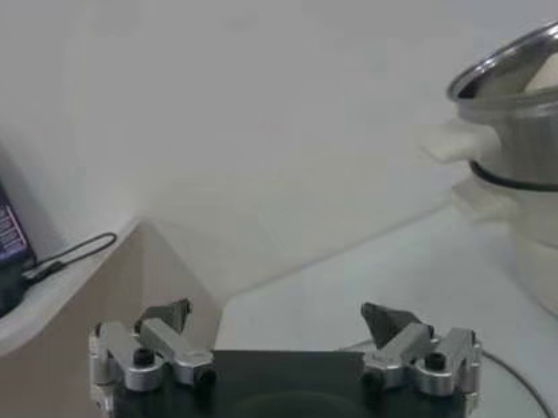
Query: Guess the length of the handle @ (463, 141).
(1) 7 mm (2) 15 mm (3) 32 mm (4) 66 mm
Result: 4
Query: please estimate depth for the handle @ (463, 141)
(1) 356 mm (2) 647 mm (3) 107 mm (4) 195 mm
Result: 1
